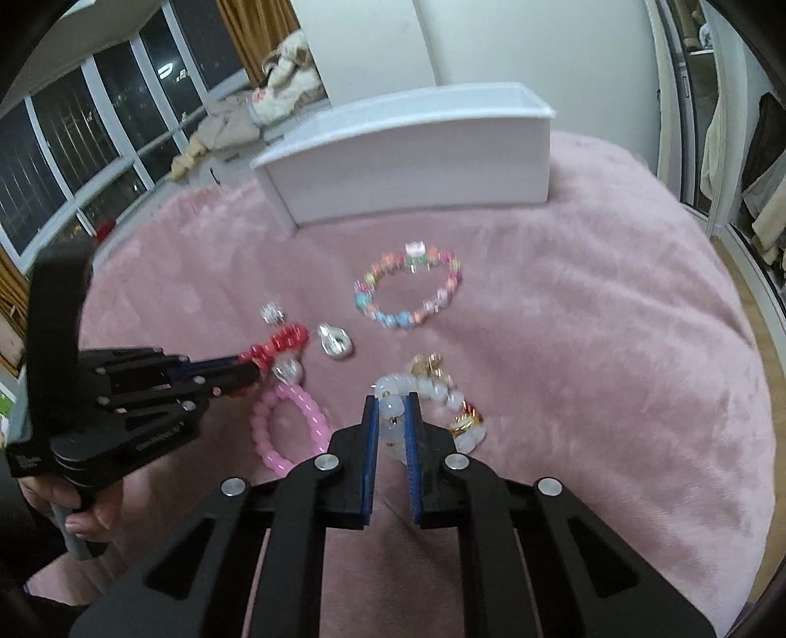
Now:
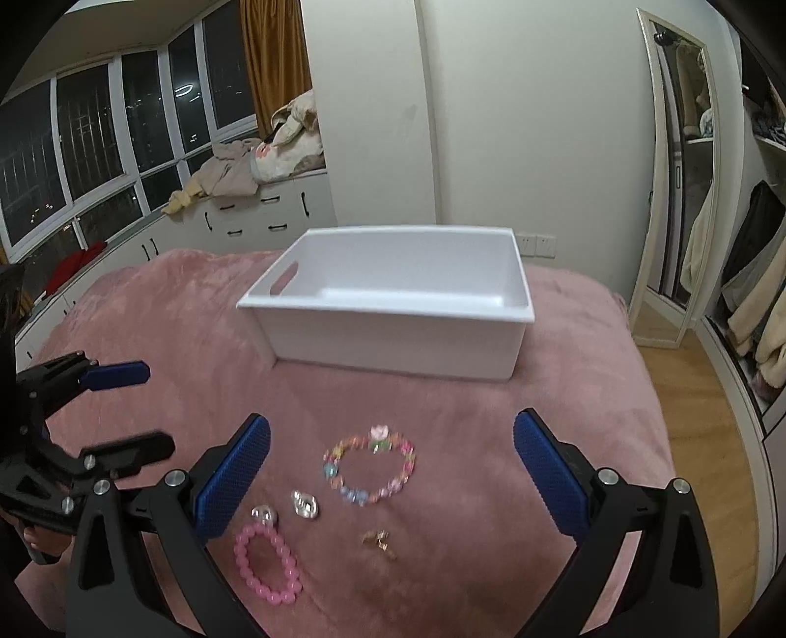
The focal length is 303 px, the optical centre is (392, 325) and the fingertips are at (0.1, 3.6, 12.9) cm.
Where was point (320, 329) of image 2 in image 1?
[339, 170]
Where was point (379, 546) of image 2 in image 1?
[431, 373]
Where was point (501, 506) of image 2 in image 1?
[572, 304]
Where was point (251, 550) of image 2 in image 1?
[273, 421]
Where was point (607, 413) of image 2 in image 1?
[656, 218]
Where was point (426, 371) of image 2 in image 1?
[456, 202]
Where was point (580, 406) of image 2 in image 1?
[626, 210]
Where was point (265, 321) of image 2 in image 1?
[281, 184]
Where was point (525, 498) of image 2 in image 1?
[597, 293]
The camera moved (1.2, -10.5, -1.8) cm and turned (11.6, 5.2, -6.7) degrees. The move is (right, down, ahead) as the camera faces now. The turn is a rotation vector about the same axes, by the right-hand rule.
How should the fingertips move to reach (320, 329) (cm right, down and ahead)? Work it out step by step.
Same point in image 1: (339, 170)
Lens distortion: too large to triangulate
Depth by eye ~ 29.7 cm
Right of the camera = (x - centre x) * depth / focal length = (320 - 392) * 29.7 / 303 = -7.1 cm
Down from the camera = (y - centre y) * depth / focal length = (329 - 325) * 29.7 / 303 = 0.4 cm
Offset = (right, down, depth) - fingertips = (-7.1, 0.4, 29.7) - (0.1, 3.6, 12.9) = (-7.2, -3.2, 16.8) cm
Between the fingers? no
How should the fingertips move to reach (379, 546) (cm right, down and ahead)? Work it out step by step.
Same point in image 1: (431, 373)
Lens distortion: too large to triangulate
Depth by eye ~ 18.7 cm
Right of the camera ~ -1.0 cm
Down from the camera ~ 17.0 cm
Offset = (right, down, depth) - fingertips = (-1.0, 17.0, 18.7) - (0.1, 3.6, 12.9) = (-1.1, 13.4, 5.8) cm
Between the fingers? no
